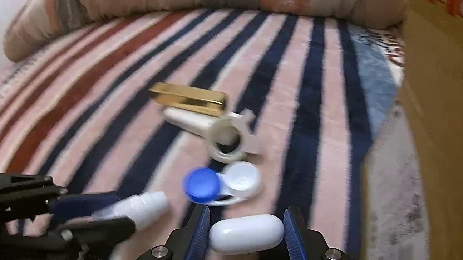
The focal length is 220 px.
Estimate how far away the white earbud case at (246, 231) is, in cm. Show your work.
True span ≈ 2.0 cm
Endpoints: (244, 216), (249, 253)
Span in the image = √((249 − 244)² + (253 − 216)²) = 37 px
Distance from the camera = focal length × true span ÷ span in the image = 220 × 2.0 ÷ 37 = 11.9 cm
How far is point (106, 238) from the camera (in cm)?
11.3
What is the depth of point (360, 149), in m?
0.206
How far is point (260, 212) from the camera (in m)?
0.169
